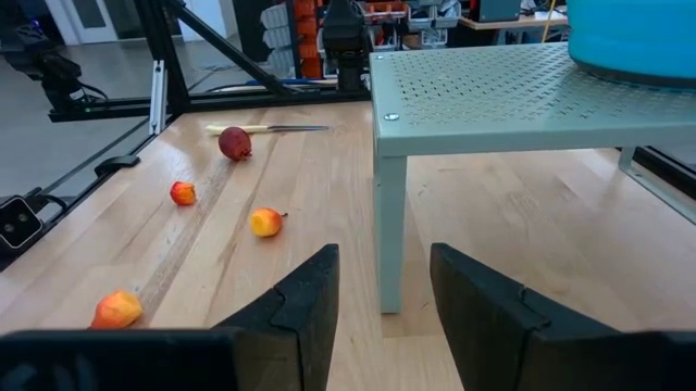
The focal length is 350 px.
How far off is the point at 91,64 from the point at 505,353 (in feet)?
16.731

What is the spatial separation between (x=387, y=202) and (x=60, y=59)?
0.795m

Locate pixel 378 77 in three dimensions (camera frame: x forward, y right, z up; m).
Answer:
(0.296, 0.024, 0.101)

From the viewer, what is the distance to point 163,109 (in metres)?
0.668

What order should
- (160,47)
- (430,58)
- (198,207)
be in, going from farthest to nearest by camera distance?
(160,47)
(198,207)
(430,58)

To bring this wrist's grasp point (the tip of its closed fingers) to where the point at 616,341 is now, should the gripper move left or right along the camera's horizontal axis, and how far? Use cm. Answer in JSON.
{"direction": "right", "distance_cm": 2.1}

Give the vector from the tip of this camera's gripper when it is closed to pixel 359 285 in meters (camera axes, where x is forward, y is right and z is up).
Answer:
(0.199, -0.002, -0.056)

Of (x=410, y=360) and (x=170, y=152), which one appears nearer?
(x=410, y=360)

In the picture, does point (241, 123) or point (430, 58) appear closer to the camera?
point (430, 58)

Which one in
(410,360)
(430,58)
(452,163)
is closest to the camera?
(410,360)

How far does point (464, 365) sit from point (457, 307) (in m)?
0.013

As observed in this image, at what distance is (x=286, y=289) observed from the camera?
0.075 metres

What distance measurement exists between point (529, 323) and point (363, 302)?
9.47 inches

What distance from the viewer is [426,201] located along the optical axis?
408mm

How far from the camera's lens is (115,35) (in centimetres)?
456.5

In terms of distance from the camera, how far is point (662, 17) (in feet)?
0.668

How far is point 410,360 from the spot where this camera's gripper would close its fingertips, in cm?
16.9

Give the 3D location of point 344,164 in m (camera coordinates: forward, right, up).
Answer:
(0.501, -0.008, 0.048)

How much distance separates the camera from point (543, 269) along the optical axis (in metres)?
0.310

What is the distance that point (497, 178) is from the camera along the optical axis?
1.447 feet

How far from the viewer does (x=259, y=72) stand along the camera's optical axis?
0.698 metres

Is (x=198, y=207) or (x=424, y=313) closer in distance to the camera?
(x=424, y=313)

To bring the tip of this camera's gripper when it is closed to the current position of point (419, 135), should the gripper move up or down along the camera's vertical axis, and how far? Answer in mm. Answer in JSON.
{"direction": "up", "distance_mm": 53}

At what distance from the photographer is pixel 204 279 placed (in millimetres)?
323

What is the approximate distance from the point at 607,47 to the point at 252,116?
1.928 ft

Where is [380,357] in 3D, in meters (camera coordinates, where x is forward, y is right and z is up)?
(0.249, 0.021, -0.112)
